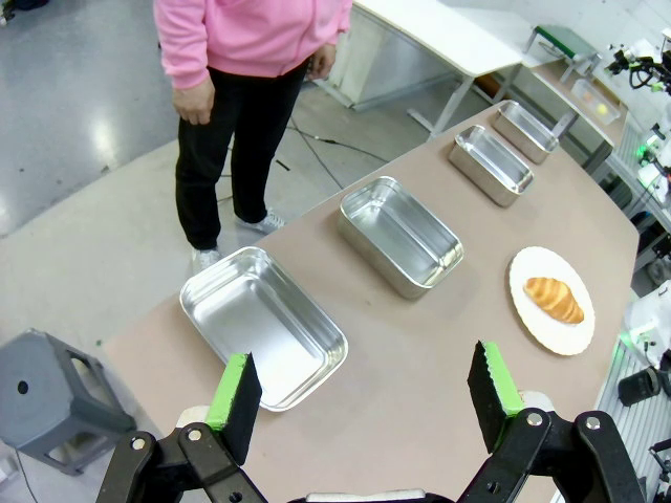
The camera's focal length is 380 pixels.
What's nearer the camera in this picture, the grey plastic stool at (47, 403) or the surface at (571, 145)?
The grey plastic stool at (47, 403).
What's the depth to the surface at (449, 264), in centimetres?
57.0 cm.
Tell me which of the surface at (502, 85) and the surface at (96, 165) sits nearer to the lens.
The surface at (96, 165).
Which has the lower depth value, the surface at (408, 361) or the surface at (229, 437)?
The surface at (229, 437).
